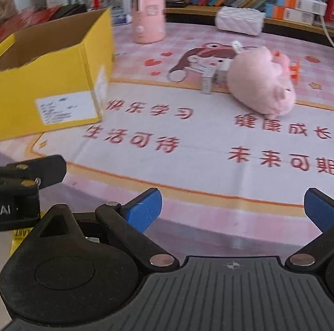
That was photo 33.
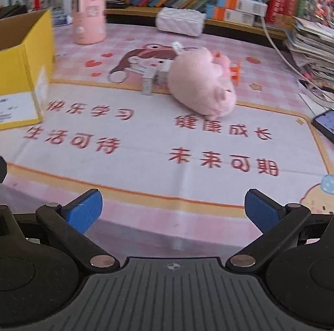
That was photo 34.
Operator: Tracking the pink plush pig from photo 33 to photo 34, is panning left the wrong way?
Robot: No.
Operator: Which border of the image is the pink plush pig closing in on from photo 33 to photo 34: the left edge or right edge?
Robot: Left edge.
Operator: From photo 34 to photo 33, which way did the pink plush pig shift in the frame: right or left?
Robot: Right.
